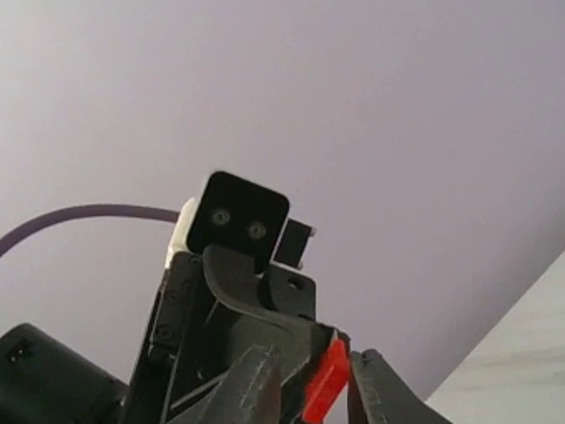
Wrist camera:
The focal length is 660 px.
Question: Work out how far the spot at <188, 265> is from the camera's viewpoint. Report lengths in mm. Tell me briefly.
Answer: The depth at the spot at <188, 265> is 275 mm.

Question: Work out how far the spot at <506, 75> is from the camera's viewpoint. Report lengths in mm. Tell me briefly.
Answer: The depth at the spot at <506, 75> is 768 mm.

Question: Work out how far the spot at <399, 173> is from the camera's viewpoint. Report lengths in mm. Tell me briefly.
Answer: The depth at the spot at <399, 173> is 759 mm.

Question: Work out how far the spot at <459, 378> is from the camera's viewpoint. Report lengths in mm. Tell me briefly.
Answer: The depth at the spot at <459, 378> is 700 mm.

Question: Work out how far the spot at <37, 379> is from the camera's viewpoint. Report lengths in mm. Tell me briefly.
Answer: The depth at the spot at <37, 379> is 288 mm.

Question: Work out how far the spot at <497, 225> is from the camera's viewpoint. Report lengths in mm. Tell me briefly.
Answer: The depth at the spot at <497, 225> is 774 mm.

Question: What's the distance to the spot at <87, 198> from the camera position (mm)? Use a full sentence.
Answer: The camera is separated from the spot at <87, 198> by 716 mm.

